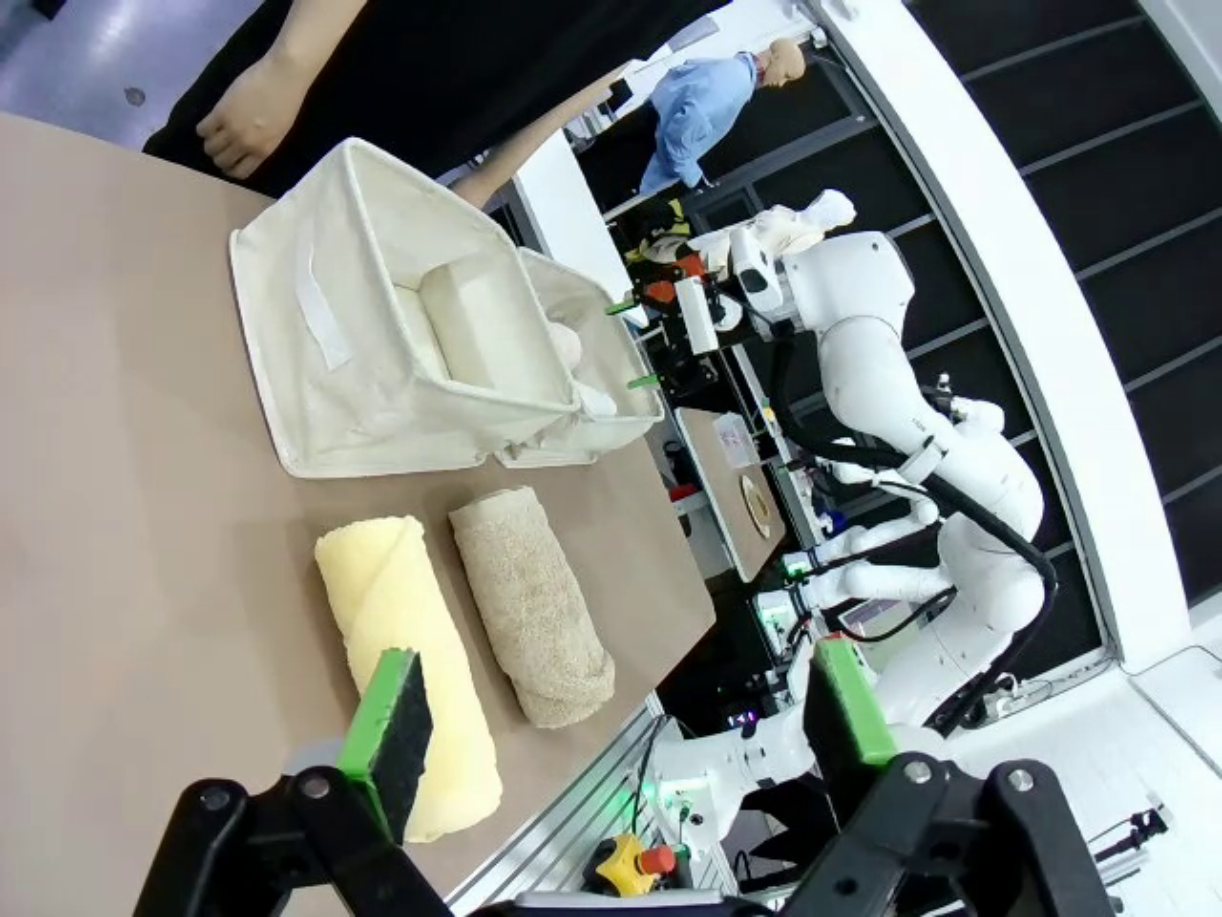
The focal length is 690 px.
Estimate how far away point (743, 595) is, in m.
2.11
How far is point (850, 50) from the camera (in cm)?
363.2
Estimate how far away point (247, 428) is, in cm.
43.8
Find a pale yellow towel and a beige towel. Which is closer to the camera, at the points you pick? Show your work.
Pale yellow towel: at (405, 597), depth ≈ 42.3 cm
Beige towel: at (533, 604), depth ≈ 56.7 cm
Depths: 42.3 < 56.7
Answer: pale yellow towel
